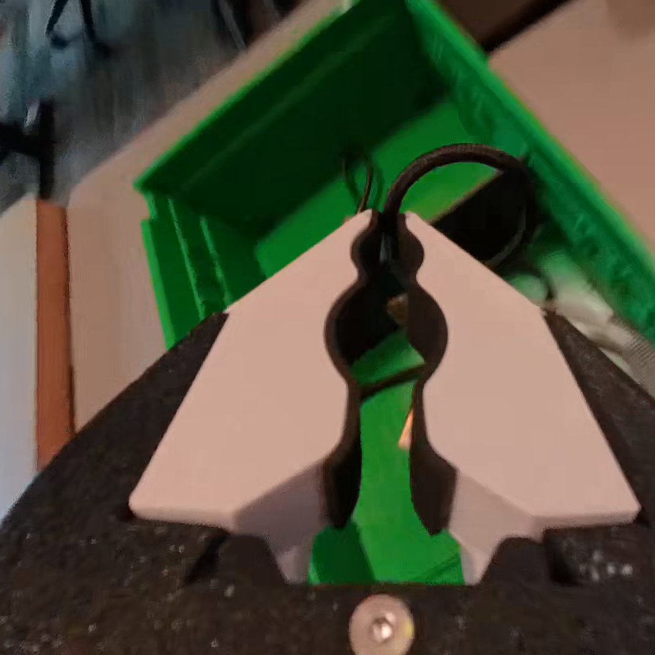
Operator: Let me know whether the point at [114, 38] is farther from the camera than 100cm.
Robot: Yes.
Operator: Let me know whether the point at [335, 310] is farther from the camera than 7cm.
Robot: Yes.
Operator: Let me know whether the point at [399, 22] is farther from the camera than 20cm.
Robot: Yes.
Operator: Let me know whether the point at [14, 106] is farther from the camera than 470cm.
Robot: No.
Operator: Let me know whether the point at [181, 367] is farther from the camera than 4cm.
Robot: Yes.
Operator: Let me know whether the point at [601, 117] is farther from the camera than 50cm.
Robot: No.
